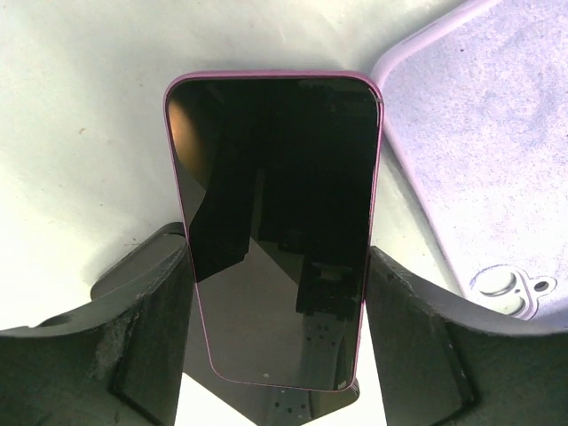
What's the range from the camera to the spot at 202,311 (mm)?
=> 153
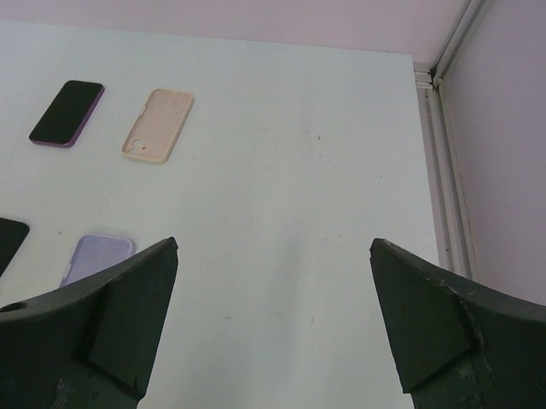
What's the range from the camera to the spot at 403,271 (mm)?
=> 112
